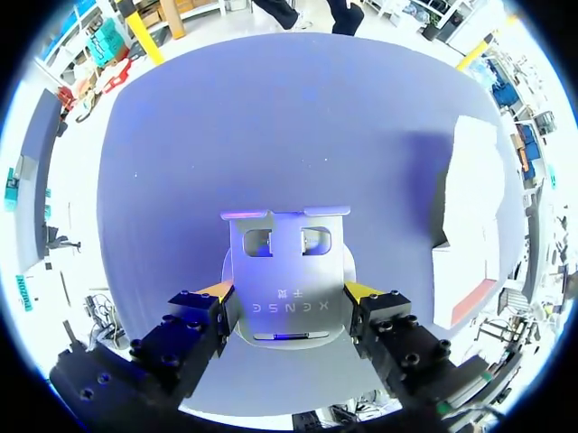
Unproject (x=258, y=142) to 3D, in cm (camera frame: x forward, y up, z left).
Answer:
(22.2, 8.6, 3.9)

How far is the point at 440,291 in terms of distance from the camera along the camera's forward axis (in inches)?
8.26

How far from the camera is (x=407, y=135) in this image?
24.1cm

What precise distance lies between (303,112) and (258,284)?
0.727 feet

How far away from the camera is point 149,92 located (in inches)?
8.54

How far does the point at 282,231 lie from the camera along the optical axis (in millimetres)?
97

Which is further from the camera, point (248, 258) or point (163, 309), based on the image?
point (163, 309)

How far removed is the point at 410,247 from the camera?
0.738 ft

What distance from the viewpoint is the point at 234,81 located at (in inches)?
8.99

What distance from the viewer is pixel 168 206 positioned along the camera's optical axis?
207 mm

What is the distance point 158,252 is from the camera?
0.20m

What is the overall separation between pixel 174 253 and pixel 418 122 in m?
0.42

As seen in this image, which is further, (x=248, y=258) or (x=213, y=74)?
(x=213, y=74)

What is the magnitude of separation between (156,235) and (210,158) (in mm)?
124

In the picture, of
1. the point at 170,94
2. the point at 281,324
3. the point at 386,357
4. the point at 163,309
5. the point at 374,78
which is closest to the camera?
the point at 386,357

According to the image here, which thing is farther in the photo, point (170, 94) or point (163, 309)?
point (170, 94)

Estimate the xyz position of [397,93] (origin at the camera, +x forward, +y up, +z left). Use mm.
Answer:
(250, 210, -190)

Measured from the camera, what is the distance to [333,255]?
9.7 centimetres

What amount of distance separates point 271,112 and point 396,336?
0.26m

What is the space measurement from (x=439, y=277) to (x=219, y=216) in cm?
32.5

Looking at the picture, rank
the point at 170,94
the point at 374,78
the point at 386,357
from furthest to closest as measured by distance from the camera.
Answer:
the point at 374,78, the point at 170,94, the point at 386,357

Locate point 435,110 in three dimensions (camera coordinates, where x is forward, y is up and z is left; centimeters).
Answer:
(25.6, 20.1, -28.8)

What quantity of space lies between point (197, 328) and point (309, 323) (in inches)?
2.47
